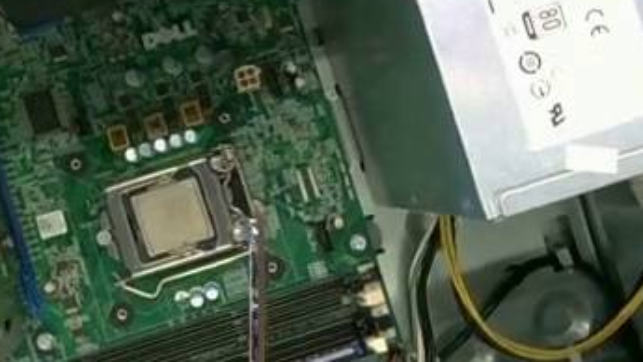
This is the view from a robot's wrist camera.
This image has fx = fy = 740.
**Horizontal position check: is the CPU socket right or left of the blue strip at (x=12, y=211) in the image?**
Right

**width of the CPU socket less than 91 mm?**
Yes

